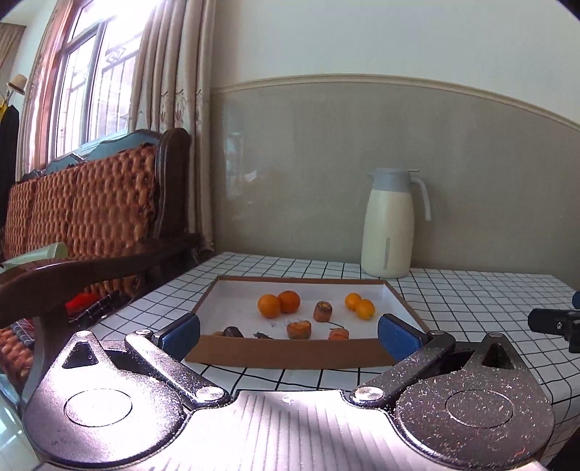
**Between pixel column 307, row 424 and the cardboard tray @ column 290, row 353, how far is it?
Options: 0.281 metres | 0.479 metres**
0.281 metres

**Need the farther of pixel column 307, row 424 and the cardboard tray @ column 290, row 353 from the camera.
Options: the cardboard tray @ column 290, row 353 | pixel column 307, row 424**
the cardboard tray @ column 290, row 353

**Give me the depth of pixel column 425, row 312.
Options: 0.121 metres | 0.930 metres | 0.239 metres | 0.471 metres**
0.471 metres

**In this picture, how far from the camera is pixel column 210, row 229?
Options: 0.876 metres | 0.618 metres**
0.876 metres

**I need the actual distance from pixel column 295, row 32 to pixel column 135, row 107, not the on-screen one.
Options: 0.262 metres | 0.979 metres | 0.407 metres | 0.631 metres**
0.631 metres

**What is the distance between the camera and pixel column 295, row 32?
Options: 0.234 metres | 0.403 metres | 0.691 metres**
0.691 metres

